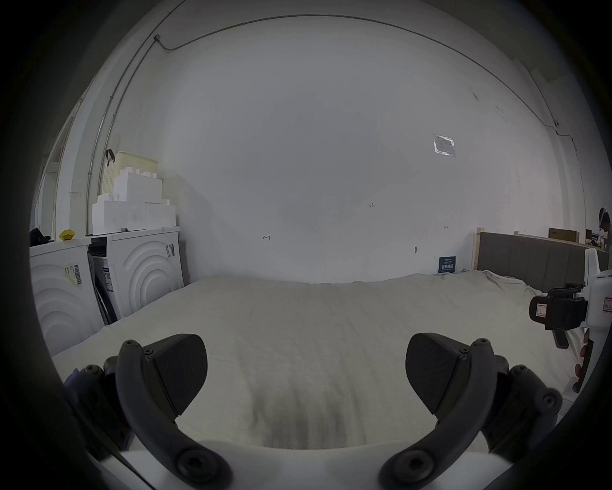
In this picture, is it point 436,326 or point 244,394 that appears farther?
point 436,326

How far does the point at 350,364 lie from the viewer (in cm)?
36.8

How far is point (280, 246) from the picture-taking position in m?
1.096

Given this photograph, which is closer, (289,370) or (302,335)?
(289,370)

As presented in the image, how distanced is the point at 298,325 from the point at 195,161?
4.096 feet

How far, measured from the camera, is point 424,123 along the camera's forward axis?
0.962 m

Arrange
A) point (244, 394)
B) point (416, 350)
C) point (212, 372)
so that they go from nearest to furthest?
point (416, 350)
point (244, 394)
point (212, 372)

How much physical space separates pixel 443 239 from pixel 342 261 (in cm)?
77.4

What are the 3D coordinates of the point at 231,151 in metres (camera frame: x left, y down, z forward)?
(0.494, -0.625, 1.031)

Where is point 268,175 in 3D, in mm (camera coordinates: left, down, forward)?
(235, -434, 1046)

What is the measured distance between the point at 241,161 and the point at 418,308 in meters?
1.253

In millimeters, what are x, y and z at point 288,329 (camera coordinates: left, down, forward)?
(57, 266, 537)

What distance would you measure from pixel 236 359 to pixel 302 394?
7.52 inches

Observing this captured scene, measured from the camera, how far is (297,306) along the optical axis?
710 mm

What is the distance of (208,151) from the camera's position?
103.4cm

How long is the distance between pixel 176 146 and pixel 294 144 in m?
0.948

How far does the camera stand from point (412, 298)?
71.3cm

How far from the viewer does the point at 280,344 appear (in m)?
0.455

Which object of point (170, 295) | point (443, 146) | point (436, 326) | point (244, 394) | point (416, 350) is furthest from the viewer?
point (443, 146)

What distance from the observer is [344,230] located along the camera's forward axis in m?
1.074

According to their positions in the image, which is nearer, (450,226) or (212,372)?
(212,372)

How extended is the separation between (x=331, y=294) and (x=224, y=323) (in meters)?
0.502

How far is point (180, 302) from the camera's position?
2.131 feet
